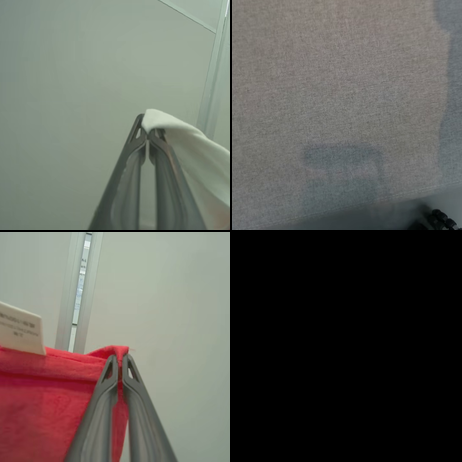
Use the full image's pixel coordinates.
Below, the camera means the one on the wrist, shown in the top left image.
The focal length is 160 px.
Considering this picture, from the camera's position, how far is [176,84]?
452 mm

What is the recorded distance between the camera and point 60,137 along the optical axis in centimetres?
41.3

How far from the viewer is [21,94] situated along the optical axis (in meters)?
0.406

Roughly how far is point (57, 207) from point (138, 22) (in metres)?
0.538

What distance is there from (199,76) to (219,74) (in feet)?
0.258

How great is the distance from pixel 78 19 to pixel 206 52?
0.401m

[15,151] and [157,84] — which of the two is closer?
[15,151]

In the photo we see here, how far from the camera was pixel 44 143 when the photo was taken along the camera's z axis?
1.340 feet

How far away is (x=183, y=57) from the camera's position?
1.493ft

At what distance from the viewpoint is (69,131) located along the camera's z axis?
0.417 m

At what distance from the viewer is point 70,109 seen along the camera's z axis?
1.374 ft

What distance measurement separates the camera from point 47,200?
1.330 feet

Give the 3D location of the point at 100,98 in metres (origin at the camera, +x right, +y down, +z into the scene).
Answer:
(-0.038, -0.044, 0.428)

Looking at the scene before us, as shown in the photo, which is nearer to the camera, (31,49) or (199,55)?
(31,49)

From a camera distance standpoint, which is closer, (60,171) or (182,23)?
(60,171)

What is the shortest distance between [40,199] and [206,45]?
0.643 metres

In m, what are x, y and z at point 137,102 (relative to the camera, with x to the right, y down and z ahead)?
(0.062, -0.036, 0.438)
